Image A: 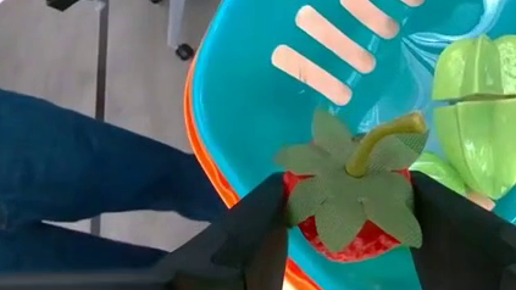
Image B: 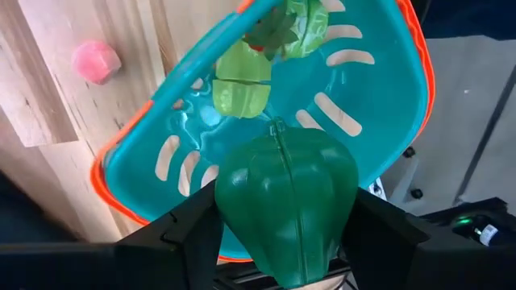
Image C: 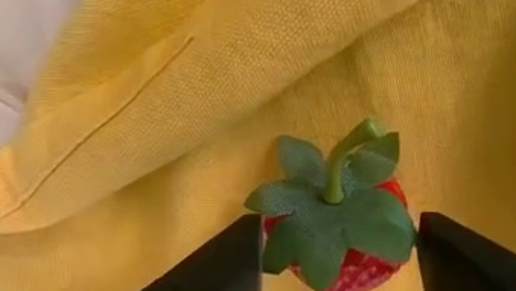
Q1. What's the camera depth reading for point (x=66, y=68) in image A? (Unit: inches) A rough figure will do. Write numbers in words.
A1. ninety-five inches

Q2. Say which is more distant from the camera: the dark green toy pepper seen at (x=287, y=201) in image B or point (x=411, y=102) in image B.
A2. point (x=411, y=102) in image B

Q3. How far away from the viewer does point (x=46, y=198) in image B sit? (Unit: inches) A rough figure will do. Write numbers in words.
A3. ten inches

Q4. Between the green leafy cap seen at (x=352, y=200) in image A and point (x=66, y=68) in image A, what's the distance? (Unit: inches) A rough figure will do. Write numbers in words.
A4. one hundred three inches

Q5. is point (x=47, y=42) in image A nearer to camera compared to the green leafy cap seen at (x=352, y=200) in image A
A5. no

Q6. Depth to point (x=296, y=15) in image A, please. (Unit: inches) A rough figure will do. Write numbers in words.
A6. eight inches

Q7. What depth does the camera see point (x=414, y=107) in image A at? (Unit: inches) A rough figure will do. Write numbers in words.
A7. nine inches

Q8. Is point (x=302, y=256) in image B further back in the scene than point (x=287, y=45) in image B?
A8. no

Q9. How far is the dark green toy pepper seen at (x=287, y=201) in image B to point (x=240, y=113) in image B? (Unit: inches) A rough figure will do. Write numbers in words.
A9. six inches

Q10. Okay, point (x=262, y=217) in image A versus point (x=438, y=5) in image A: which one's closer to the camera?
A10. point (x=262, y=217) in image A

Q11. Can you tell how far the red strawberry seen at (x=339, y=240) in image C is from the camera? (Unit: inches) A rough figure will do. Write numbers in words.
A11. four inches

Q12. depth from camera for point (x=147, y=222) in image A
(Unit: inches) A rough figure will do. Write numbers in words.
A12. sixty-four inches

